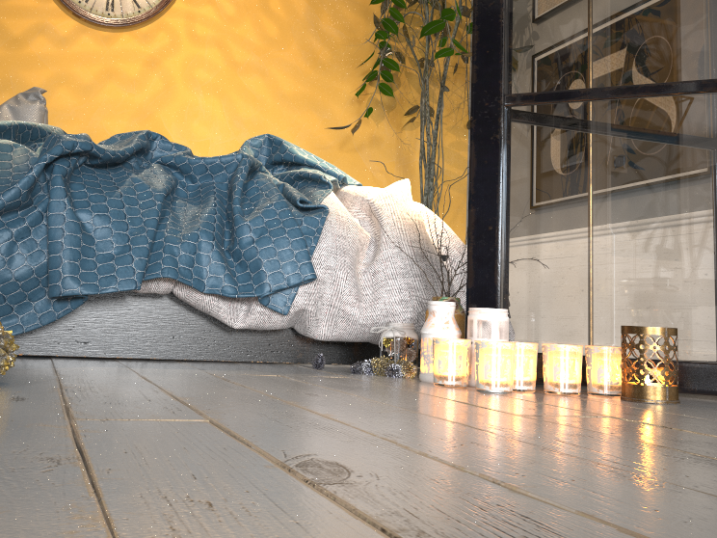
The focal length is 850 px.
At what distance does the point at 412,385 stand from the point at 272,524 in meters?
1.30

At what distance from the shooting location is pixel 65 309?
2.04 meters

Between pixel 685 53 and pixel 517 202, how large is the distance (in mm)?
491

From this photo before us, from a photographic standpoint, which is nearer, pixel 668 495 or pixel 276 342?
pixel 668 495

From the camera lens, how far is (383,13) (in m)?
4.38

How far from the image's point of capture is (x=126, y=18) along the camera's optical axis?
4.30 meters

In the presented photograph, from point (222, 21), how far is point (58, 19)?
2.78ft

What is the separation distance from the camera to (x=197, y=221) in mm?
2211

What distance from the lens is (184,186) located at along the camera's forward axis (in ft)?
7.92

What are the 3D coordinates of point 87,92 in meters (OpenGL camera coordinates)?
(-1.38, 0.90, -4.25)

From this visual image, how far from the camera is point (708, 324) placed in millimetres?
1791

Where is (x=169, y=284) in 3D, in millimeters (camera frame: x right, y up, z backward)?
(-470, -38, -2126)

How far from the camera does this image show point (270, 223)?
2.23 metres

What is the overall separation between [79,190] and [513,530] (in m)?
1.80

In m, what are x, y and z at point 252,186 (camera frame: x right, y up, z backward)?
(-0.29, 0.23, -2.36)

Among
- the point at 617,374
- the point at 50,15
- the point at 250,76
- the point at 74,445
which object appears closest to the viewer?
the point at 74,445

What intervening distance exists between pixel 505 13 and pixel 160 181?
3.29ft

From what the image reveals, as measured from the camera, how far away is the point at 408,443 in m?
0.91

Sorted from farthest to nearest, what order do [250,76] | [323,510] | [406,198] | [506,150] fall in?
[250,76]
[406,198]
[506,150]
[323,510]

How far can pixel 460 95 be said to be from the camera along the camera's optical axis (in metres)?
5.02

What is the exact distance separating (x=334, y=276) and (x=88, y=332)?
0.64 m

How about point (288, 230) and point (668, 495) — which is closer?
point (668, 495)

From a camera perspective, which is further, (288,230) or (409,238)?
(409,238)
